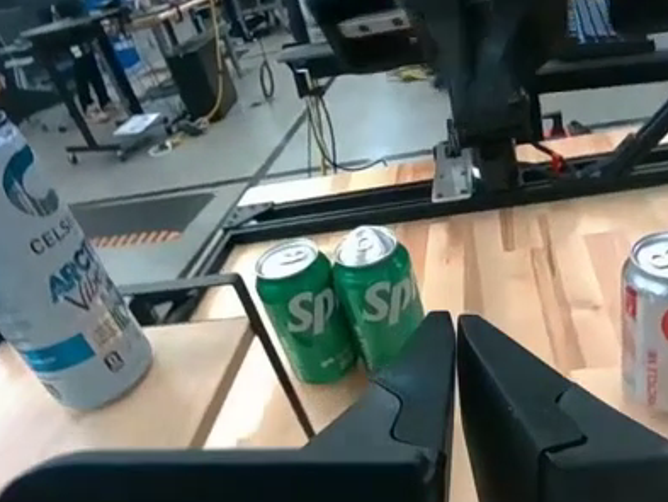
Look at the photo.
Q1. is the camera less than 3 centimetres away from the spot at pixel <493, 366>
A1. no

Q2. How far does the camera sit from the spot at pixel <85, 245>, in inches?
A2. Approximately 12.1 inches.

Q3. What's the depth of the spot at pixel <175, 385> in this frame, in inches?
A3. 12.9 inches from the camera.

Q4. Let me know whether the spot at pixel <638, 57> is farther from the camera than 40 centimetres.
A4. yes

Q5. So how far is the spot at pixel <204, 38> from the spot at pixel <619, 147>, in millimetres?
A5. Somewhere around 4351 millimetres.

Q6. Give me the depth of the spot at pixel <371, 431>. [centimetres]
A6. That's 6.1 centimetres.

